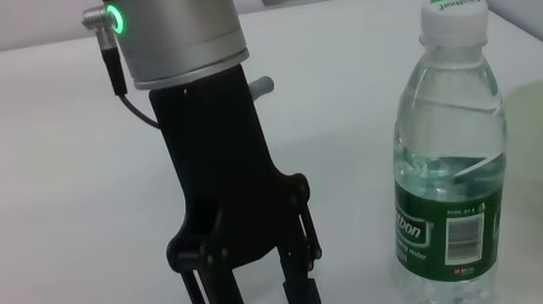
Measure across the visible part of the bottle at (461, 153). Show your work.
Physical span ≈ 5.6 cm
Endpoints: (394, 153), (504, 154)
Span in pixels = √((504 - 394)² + (154 - 153)²) = 110 px
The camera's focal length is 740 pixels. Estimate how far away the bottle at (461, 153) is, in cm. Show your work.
Depth = focal length × physical span / span in pixels = 740 × 5.6 / 110 = 37.7 cm
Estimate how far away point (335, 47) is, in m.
0.790
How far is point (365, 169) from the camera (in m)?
0.574
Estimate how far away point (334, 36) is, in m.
0.818
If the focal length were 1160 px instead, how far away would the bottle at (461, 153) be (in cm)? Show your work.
Depth = focal length × physical span / span in pixels = 1160 × 5.6 / 110 = 59.1 cm
